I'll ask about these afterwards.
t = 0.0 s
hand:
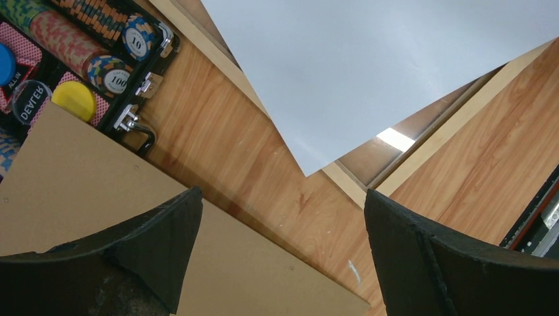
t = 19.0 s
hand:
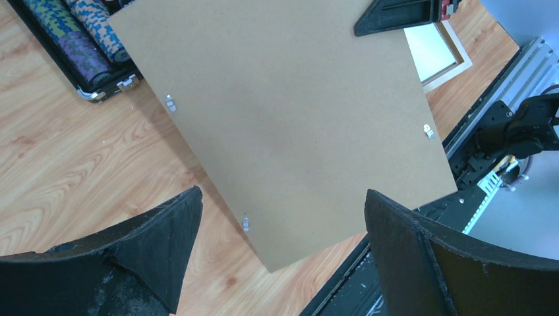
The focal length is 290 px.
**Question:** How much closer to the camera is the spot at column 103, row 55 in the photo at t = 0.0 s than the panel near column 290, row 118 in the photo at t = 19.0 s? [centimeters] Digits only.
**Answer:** 7.3

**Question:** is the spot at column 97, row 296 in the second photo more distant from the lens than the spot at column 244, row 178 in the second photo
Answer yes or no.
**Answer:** No.

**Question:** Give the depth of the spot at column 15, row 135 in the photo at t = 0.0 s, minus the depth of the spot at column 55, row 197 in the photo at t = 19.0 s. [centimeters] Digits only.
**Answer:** -7.2

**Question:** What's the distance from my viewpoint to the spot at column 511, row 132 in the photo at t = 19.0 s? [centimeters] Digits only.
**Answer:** 47.4

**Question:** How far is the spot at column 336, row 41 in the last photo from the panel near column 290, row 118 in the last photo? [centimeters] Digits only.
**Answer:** 10.6

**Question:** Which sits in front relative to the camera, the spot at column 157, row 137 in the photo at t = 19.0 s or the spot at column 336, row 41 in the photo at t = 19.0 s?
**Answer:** spot at column 336, row 41 in the photo at t = 19.0 s

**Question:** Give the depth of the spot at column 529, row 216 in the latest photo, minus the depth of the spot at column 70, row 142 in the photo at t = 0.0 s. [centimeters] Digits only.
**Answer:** 28.5

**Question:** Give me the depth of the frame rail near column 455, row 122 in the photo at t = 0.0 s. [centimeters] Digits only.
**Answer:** 27.7

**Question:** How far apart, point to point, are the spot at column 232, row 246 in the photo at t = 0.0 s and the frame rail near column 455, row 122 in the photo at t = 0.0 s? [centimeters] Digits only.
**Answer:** 26.2

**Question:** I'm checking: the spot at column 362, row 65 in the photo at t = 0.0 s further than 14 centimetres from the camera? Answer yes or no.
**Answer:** Yes.

